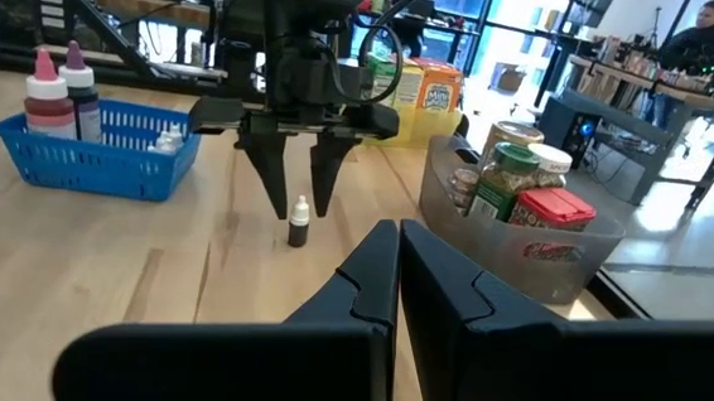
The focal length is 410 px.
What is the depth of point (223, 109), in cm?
31.5
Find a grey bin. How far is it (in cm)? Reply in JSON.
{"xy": [493, 242], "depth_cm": 33.3}
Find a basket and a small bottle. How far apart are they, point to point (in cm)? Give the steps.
Basket: pixel (110, 168), depth ≈ 36.3 cm
Small bottle: pixel (298, 223), depth ≈ 36.6 cm
Difference in the image plane ≈ 17.5 cm
Depth difference = 36.6 − 36.3 = 0.3 cm
Total distance = √(difference in the image plane² + depth difference²) = √(17.5² + 0.3²) = 17.5 cm
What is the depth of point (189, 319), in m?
0.28
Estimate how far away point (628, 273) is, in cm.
212.7
